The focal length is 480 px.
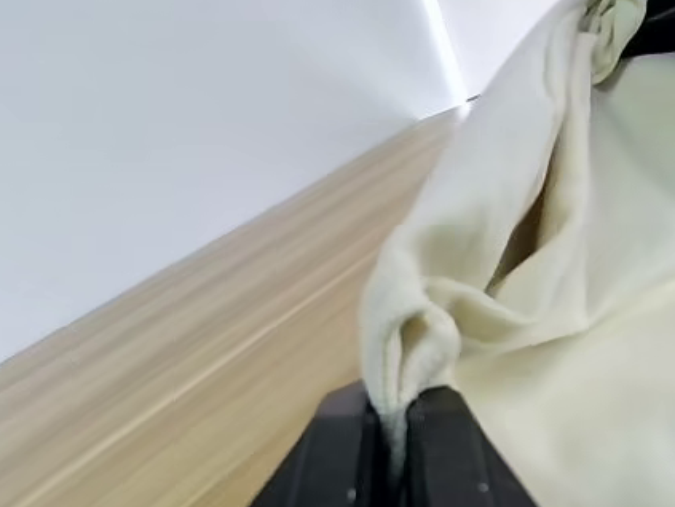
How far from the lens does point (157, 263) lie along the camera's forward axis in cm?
64.0

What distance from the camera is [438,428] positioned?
0.220ft

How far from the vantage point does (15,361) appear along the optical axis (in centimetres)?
56.0

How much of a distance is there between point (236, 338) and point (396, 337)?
300mm

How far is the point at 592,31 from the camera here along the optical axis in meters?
0.170

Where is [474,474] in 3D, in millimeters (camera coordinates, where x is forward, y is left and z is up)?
(59, -18, -29)

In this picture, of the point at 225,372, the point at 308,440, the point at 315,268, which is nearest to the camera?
the point at 308,440

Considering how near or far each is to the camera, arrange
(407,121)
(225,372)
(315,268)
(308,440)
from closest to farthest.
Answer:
1. (308,440)
2. (225,372)
3. (315,268)
4. (407,121)

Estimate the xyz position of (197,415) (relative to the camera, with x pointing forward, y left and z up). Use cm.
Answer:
(28.4, 8.3, -9.6)

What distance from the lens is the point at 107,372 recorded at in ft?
1.342

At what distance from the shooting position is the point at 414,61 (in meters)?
0.857

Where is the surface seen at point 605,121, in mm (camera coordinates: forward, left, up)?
(168, -93, 45)

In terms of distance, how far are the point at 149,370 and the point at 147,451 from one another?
11.2cm

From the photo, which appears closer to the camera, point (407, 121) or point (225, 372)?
point (225, 372)

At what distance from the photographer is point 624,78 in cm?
16.9

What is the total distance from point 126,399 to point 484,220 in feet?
1.048

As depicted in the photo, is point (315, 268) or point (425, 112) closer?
point (315, 268)

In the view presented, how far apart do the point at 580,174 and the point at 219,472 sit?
0.659 ft

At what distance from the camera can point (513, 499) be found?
5.6 centimetres

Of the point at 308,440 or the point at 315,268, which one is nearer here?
the point at 308,440

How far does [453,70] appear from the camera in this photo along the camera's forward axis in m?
0.898

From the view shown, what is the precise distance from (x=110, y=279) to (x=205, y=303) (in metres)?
0.206

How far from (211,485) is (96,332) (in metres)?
0.367
